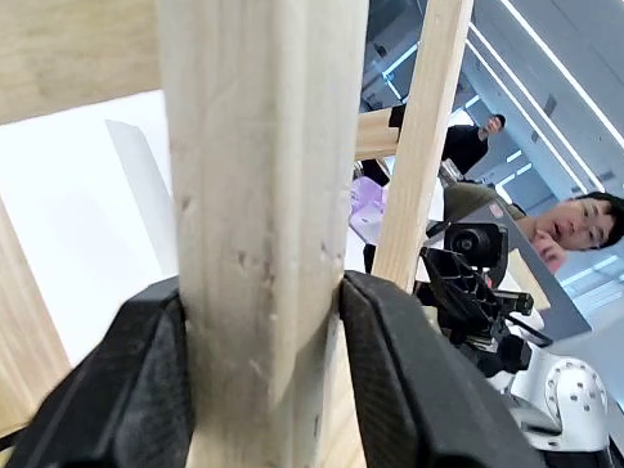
From the camera's point of view, is the crossbar located at (x=19, y=59) or the surface at (x=278, y=239) farther away?
=> The crossbar located at (x=19, y=59).
How far away from the viewer does the surface at (x=342, y=149) sit (inches)?
=> 3.0 inches.
Would you say the surface at (x=333, y=166) or the surface at (x=99, y=160) is farther from the camera?
=> The surface at (x=99, y=160).
Would you say the surface at (x=206, y=125) sits under 5.1 inches away from the camera? Answer yes or no.
=> Yes.
What is the depth value of the surface at (x=367, y=319) (inches)?
=> 2.7 inches.
Depth of the surface at (x=346, y=28) from the viewer (inches)?
=> 2.9 inches.
Please compute the straight-line distance between the crossbar located at (x=19, y=59) and the surface at (x=367, y=319). Use inches.
=> 4.2 inches.
